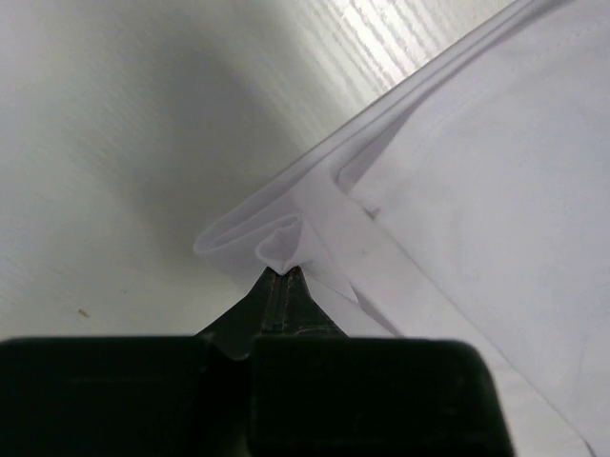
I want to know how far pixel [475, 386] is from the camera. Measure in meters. 0.032 m
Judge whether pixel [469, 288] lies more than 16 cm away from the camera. yes
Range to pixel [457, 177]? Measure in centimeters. 17.3 cm
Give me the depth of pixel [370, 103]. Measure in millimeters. 153 mm
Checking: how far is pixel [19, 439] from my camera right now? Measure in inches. 1.2 in
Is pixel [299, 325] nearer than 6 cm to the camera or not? no
